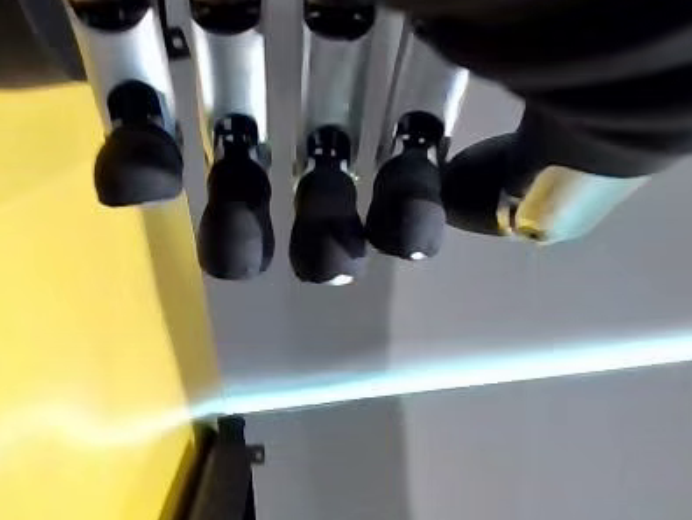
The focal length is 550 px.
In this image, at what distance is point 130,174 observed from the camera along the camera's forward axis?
0.101 m

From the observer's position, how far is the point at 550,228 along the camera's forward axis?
0.099 m

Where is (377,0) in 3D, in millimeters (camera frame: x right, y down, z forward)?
(3, -27, 63)

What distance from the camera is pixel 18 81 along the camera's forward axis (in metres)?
0.147

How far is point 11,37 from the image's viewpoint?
132 mm

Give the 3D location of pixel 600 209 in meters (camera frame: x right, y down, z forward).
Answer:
(0.040, -0.007, 0.093)

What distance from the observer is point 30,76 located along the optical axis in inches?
5.76

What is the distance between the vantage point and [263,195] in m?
0.117

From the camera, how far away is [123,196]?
10.3 cm

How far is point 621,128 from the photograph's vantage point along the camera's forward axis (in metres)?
0.070

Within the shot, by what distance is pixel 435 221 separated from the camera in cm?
10.6

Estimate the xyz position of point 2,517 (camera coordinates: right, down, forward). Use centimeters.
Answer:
(-9.9, 7.4, 14.2)
